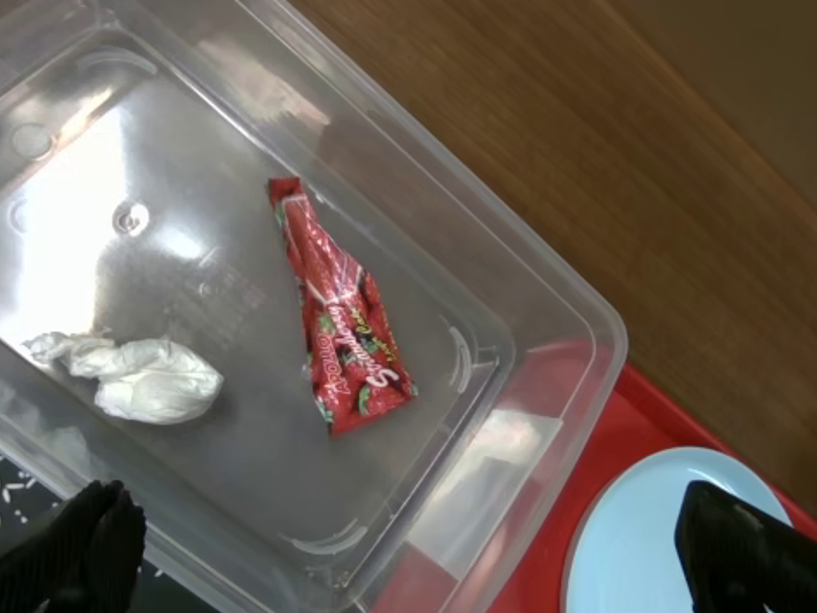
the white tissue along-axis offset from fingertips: 5 inches.
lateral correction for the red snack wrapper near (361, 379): Left.
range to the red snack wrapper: 12 inches.
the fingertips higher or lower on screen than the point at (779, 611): Higher.
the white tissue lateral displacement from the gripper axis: 4 inches to the left.
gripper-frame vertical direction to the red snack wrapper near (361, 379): Down.
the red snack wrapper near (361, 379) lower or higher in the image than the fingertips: Higher.
